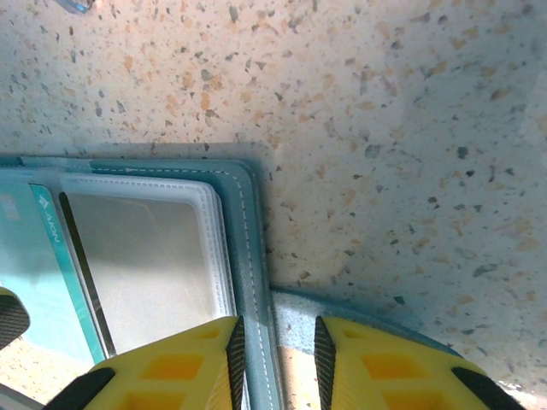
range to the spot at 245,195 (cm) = 9
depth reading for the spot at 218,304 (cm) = 10
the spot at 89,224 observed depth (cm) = 11
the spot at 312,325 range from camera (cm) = 10
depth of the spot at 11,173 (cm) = 12
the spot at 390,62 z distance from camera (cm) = 7
